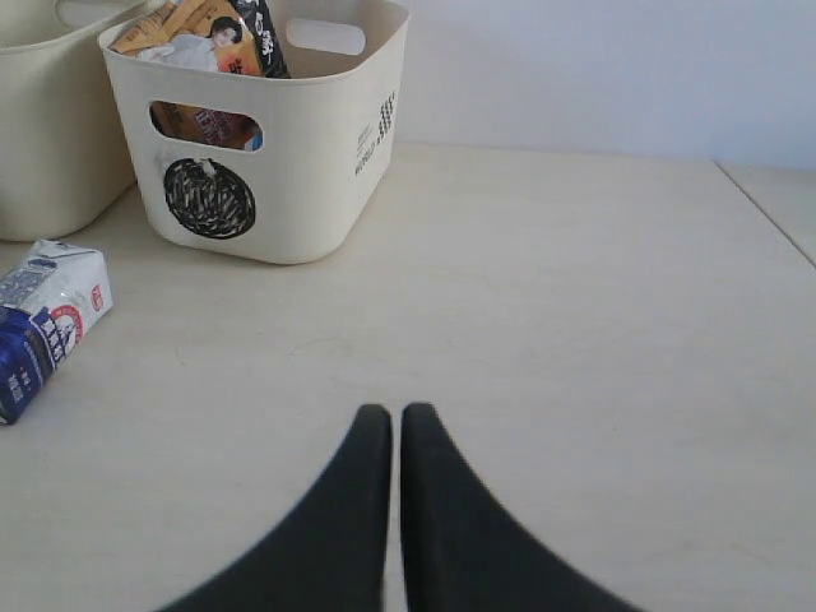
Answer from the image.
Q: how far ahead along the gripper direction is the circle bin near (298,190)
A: Estimated 31.5 cm.
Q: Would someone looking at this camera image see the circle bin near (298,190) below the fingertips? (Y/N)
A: N.
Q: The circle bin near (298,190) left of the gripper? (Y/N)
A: Y
